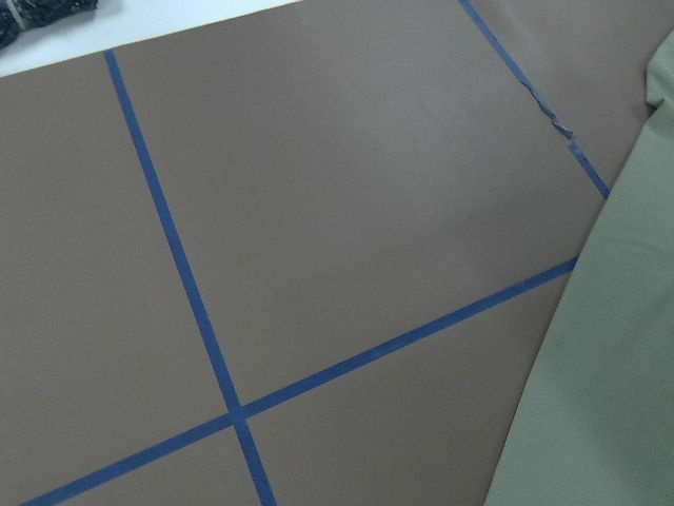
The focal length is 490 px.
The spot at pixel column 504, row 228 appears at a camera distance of 45.9 cm.
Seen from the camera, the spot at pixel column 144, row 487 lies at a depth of 35.1 cm.
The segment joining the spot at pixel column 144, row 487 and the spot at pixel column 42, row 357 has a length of 13.0 cm.
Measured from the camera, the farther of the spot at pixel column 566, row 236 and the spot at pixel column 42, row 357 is the spot at pixel column 566, row 236.
